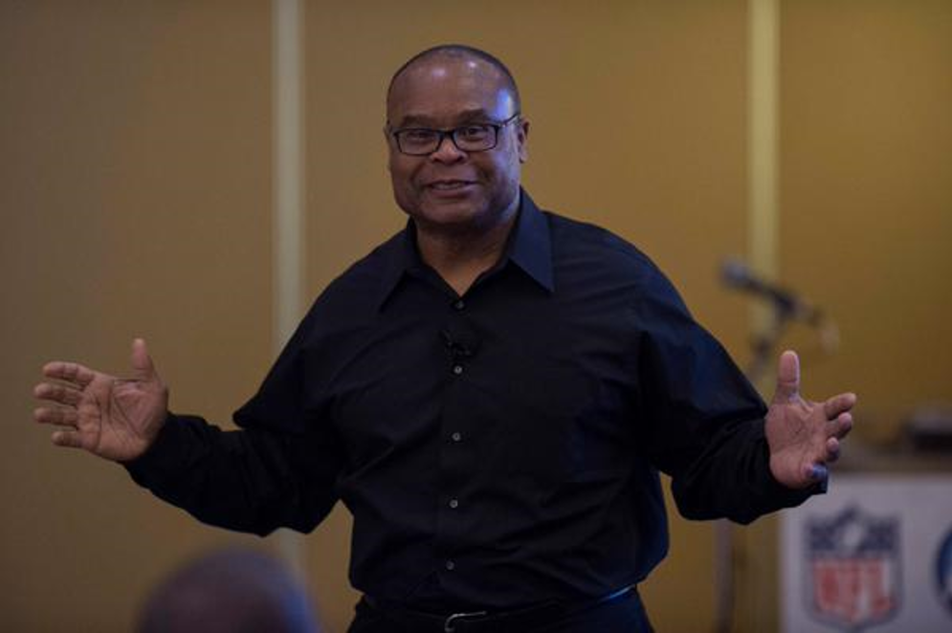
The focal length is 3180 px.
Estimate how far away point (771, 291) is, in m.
10.227
